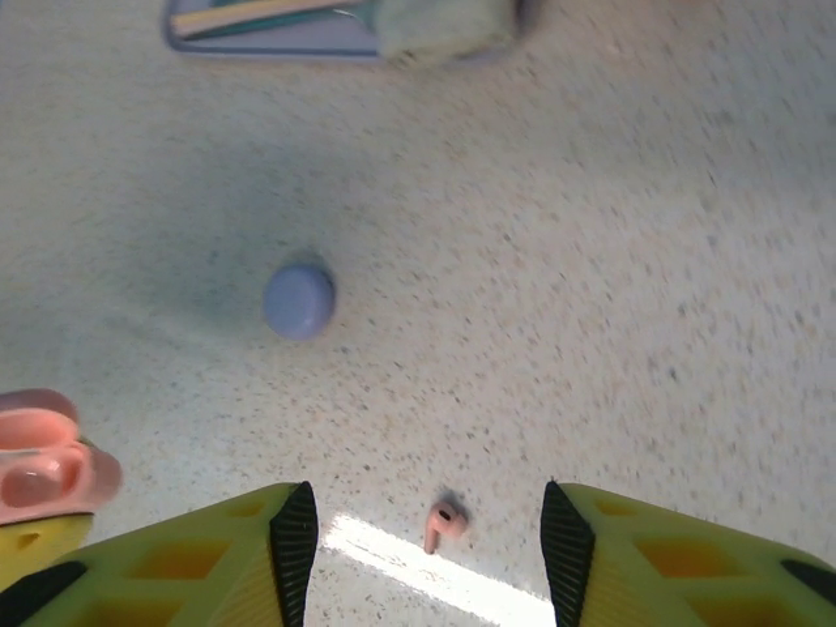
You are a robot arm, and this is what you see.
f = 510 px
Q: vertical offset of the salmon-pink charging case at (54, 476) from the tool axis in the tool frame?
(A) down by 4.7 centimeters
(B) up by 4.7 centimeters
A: (A) down by 4.7 centimeters
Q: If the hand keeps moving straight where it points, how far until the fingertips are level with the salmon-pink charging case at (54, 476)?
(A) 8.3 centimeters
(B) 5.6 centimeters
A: (B) 5.6 centimeters
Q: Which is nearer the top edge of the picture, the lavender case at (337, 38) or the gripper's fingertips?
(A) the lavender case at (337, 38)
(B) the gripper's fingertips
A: (A) the lavender case at (337, 38)
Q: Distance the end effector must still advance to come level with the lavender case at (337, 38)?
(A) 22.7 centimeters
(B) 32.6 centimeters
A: (B) 32.6 centimeters
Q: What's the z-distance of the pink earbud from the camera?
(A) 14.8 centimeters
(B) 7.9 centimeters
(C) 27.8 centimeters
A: (C) 27.8 centimeters
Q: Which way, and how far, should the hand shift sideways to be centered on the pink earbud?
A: right by 1.2 centimeters
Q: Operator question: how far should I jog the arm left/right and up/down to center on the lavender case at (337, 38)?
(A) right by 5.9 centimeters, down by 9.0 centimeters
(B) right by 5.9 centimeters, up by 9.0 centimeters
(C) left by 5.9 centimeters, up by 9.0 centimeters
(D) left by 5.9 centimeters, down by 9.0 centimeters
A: (C) left by 5.9 centimeters, up by 9.0 centimeters
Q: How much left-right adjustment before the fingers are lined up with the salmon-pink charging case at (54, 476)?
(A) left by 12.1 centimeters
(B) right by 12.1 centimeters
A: (A) left by 12.1 centimeters
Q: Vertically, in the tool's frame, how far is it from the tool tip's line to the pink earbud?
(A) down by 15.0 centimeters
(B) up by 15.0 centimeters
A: (A) down by 15.0 centimeters
